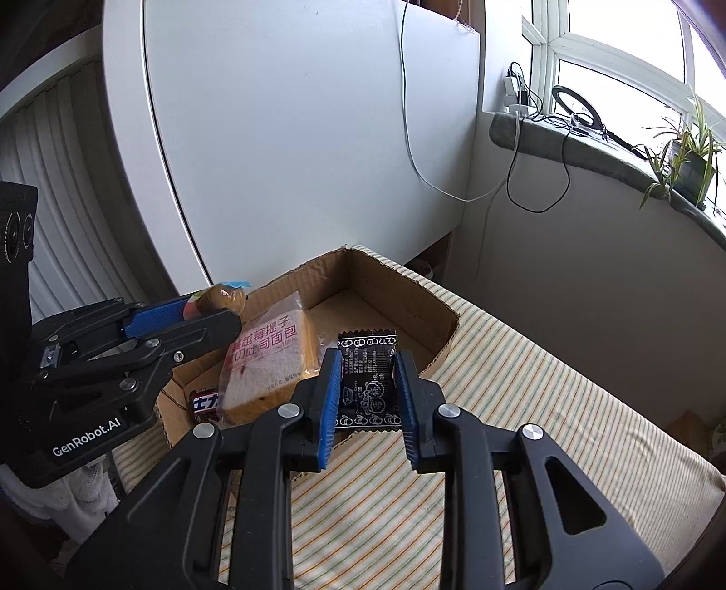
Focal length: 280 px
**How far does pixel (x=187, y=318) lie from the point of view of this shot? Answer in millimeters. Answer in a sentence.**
The camera sees pixel (x=187, y=318) at a depth of 127 mm.

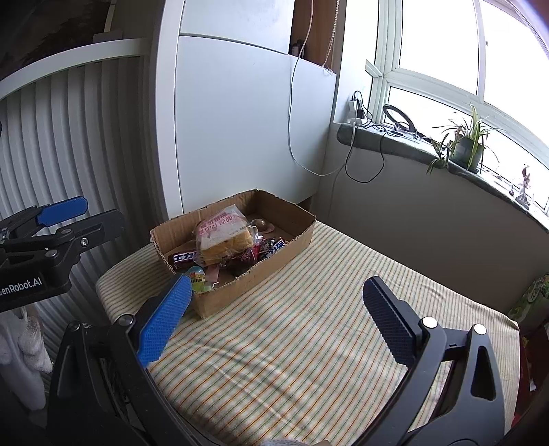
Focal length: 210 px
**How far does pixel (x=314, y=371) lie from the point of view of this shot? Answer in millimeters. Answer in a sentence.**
The camera sees pixel (x=314, y=371) at a depth of 204 mm.

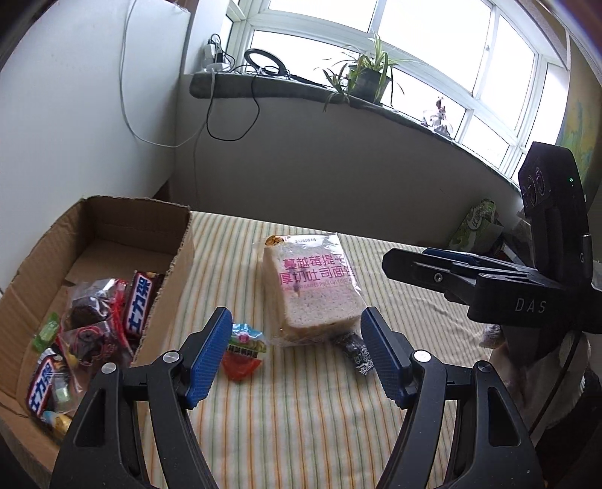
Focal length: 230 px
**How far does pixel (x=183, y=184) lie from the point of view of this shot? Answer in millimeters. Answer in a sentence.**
The camera sees pixel (x=183, y=184) at a depth of 656 mm.

